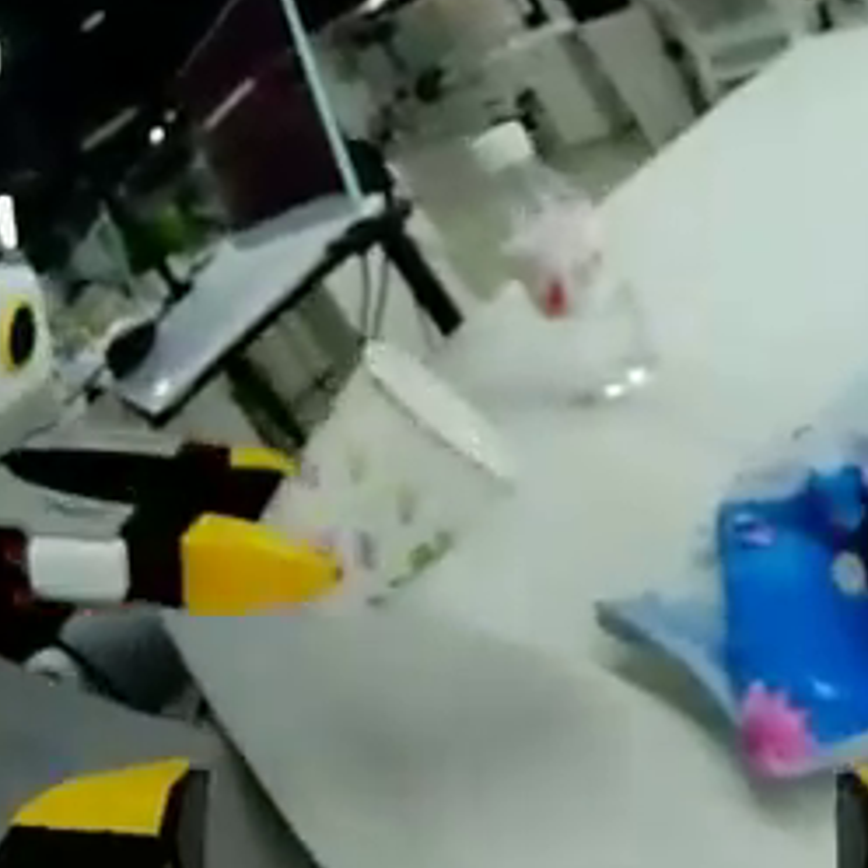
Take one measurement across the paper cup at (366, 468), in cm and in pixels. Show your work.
True size ≈ 5.5 cm
Endpoints: (322, 424), (446, 548)
Apparent size = sqrt((446 - 322)^2 + (548 - 424)^2) = 175 px
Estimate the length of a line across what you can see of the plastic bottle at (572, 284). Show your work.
True size ≈ 17.7 cm
Endpoints: (501, 128), (622, 393)
Apparent size = sqrt((622 - 501)^2 + (393 - 128)^2) = 291 px
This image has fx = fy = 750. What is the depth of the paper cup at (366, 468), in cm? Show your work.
Depth = focal length * true size / apparent size = 750 * 5.5 / 175 = 23.6 cm
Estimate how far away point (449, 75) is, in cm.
455.3
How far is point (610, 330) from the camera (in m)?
0.441
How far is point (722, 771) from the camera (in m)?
0.238
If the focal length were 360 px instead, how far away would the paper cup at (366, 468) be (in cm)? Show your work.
Depth = focal length * true size / apparent size = 360 * 5.5 / 175 = 11.3 cm
